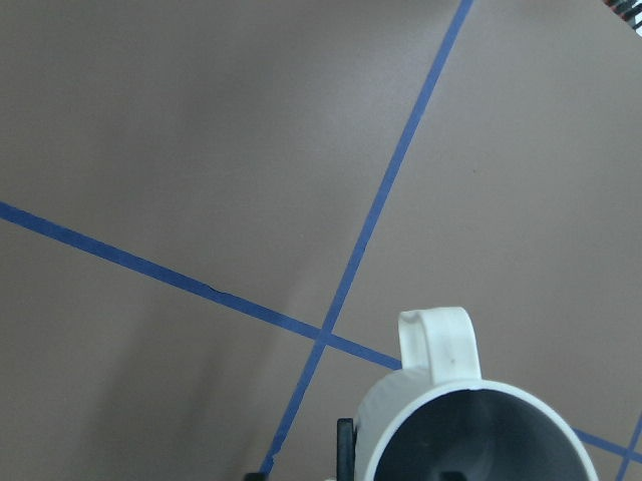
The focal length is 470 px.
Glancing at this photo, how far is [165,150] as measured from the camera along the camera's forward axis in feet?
1.09

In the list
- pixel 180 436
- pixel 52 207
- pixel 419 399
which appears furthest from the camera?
pixel 180 436

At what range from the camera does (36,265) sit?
311mm

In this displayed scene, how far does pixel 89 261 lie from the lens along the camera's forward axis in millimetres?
322

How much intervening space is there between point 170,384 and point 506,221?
0.32 m

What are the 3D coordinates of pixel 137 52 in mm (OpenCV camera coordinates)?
(-127, -132, 322)

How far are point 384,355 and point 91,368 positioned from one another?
228 mm

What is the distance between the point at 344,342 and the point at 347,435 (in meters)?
0.21

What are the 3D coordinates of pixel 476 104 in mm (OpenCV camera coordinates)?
(138, -123, 414)

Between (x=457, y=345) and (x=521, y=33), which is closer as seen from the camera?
(x=457, y=345)

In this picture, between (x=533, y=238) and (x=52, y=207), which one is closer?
(x=52, y=207)

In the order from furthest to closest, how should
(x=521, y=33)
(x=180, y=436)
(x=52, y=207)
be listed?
(x=521, y=33) → (x=180, y=436) → (x=52, y=207)

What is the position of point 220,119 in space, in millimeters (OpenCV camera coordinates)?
(-75, -91, 343)

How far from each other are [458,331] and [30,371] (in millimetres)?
291

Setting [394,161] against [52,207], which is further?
[394,161]

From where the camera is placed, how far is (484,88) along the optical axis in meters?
0.41

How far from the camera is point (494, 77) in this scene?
16.45 inches

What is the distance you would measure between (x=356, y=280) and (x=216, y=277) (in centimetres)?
11.5

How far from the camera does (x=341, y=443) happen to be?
0.576 feet

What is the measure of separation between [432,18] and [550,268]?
0.26 metres

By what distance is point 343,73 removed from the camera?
1.220 ft

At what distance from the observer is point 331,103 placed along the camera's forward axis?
0.37m

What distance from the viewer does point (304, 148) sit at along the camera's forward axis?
36.6 centimetres
